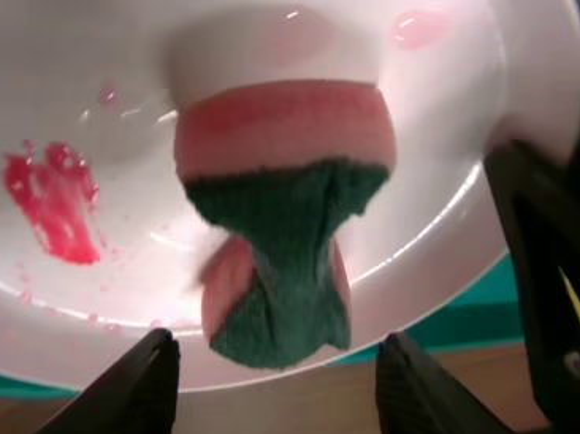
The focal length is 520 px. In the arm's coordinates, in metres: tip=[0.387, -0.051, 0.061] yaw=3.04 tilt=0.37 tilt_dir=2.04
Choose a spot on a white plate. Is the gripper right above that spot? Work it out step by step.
White plate: pixel (3, 11)
Where the gripper would land: (248, 229)
Error right in the image ~ -0.043 m
Error up in the image ~ 0.044 m
Image right, in the arm's axes = (cos(yaw), sin(yaw)) = (cos(3.04), sin(3.04)) = (-0.995, 0.101)
Image up, in the arm's axes = (-sin(yaw), cos(yaw)) = (-0.101, -0.995)
Move = error right * image right + error up * image up = -0.043 * (-0.995, 0.101) + 0.044 * (-0.101, -0.995) = (0.038, -0.048) m
Goal = tip + move = (0.387, -0.051) + (0.038, -0.048) = (0.425, -0.099) m
Distance to move = sqrt(0.038**2 + (-0.048)**2) = 0.061 m
Lined up (within 0.02 m)? 0.061 >= 0.02, so no
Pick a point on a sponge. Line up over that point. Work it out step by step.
Sponge: pixel (286, 148)
Where the gripper would land: (248, 229)
Error right in the image ~ 0.011 m
Error up in the image ~ 0.015 m
Image right, in the arm's axes = (cos(yaw), sin(yaw)) = (cos(3.04), sin(3.04)) = (-0.995, 0.101)
Image up, in the arm's axes = (-sin(yaw), cos(yaw)) = (-0.101, -0.995)
Move = error right * image right + error up * image up = 0.011 * (-0.995, 0.101) + 0.015 * (-0.101, -0.995) = (-0.012, -0.014) m
Goal = tip + move = (0.387, -0.051) + (-0.012, -0.014) = (0.375, -0.065) m
Distance to move = sqrt((-0.012)**2 + (-0.014)**2) = 0.018 m
Lined up to begin with (within 0.02 m)? 0.018 < 0.02, so yes
